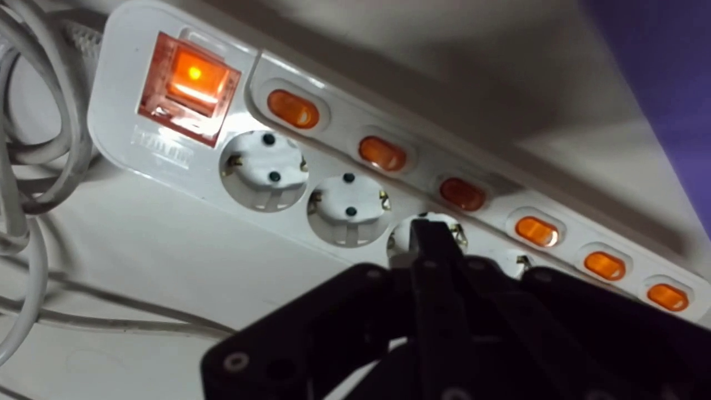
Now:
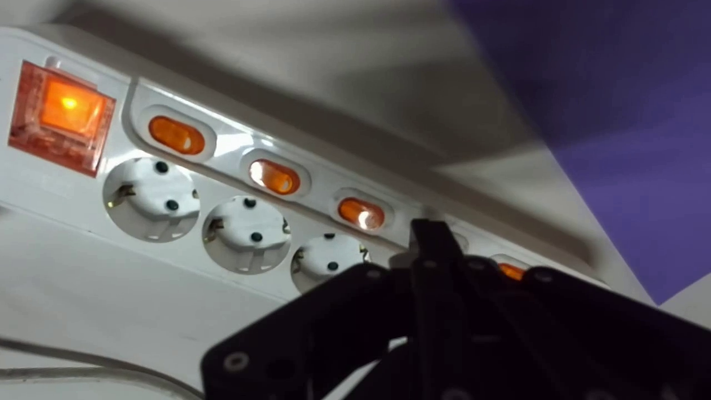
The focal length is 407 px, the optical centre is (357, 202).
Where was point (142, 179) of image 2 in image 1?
[249, 150]
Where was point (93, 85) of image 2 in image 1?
[220, 58]
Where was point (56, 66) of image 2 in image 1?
[188, 38]
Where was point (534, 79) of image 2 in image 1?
[650, 62]
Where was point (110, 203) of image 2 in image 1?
[223, 172]
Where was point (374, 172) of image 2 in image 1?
[476, 153]
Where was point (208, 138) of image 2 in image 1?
[323, 113]
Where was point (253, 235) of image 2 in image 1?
[348, 210]
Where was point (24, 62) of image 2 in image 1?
[160, 33]
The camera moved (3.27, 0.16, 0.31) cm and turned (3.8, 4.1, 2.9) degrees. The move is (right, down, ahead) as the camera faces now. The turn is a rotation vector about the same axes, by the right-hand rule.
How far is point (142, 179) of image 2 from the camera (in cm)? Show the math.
In image 1: (249, 150)
Lens distortion: small
With the camera's turn undone = (249, 150) rotated by (-3.8, -4.1, -2.9) degrees = (216, 183)
Parallax in x = 216 - 142 = 74 px
Pixels from centre = 216 - 357 = -141 px
Depth = (focal length * move right - pixels from centre * move ahead) / parallax = (407 * 3.27 - (-141) * 0.31) / 74 = (1330.89 - (-43.71)) / 74 = 1374.6 / 74 = 18.6 cm
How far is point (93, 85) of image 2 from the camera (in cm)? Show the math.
In image 1: (220, 58)
Lens distortion: small
With the camera's turn undone = (220, 58) rotated by (-3.8, -4.1, -2.9) degrees = (183, 92)
Parallax in x = 183 - 93 = 90 px
Pixels from centre = 183 - 357 = -174 px
Depth = (focal length * move right - pixels from centre * move ahead) / parallax = (407 * 3.27 - (-174) * 0.31) / 90 = (1330.89 - (-53.94)) / 90 = 1384.83 / 90 = 15.4 cm
